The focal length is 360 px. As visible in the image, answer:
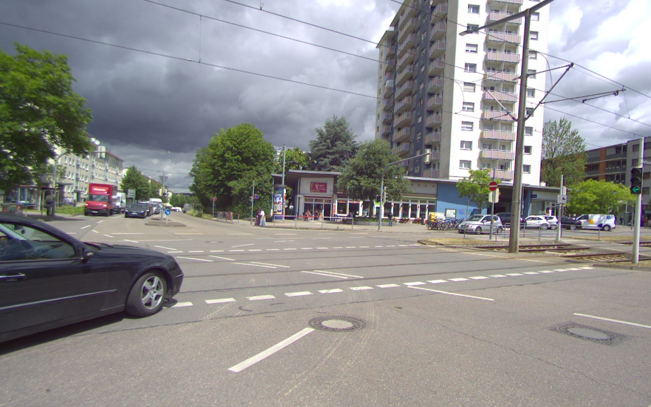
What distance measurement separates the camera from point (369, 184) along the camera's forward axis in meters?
38.6

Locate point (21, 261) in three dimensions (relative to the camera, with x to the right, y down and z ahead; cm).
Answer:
(-312, 57, 366)

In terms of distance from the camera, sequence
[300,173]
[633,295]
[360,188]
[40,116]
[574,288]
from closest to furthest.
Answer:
1. [633,295]
2. [574,288]
3. [40,116]
4. [360,188]
5. [300,173]

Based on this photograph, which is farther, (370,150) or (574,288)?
(370,150)

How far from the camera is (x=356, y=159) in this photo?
129 ft

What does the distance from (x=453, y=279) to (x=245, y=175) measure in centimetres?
4580

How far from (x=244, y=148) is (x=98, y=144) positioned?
24441 millimetres

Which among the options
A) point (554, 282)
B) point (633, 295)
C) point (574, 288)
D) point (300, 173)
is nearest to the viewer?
point (633, 295)

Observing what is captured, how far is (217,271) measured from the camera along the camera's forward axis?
8338mm

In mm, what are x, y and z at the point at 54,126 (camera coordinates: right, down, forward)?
(-16976, -4608, 22498)

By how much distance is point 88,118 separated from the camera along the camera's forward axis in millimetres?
24521

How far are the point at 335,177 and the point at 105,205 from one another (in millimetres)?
27068

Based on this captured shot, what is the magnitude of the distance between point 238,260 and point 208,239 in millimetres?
6033

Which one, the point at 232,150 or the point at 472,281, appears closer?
the point at 472,281

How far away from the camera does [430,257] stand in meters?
11.7

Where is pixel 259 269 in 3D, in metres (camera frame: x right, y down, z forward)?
(-1.59, 1.52, 8.60)

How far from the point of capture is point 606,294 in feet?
23.5

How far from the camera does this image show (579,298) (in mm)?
6826

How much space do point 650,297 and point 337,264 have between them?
6.58 meters

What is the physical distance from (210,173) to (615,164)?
80.5m

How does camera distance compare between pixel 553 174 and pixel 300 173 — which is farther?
pixel 553 174

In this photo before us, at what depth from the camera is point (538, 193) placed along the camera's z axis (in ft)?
172

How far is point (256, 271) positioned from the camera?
829 cm
